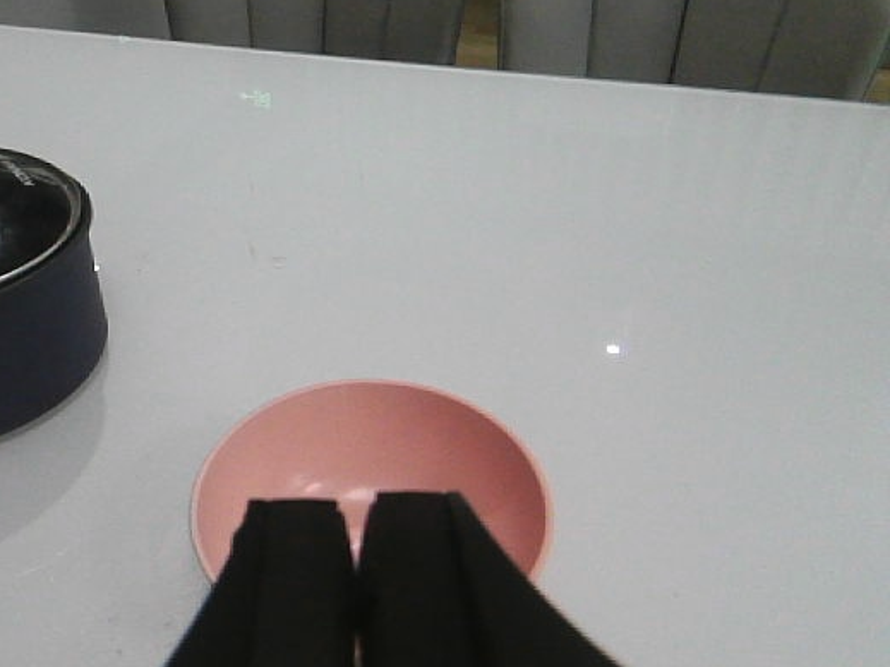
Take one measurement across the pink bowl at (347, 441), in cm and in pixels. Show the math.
Real size ≈ 13.3 cm
Edges: (195, 480), (540, 477)
Size in pixels = √((540 − 195)² + (480 − 477)²) = 345 px
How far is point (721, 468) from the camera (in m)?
0.404
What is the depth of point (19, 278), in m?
0.387
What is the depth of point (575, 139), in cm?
70.5
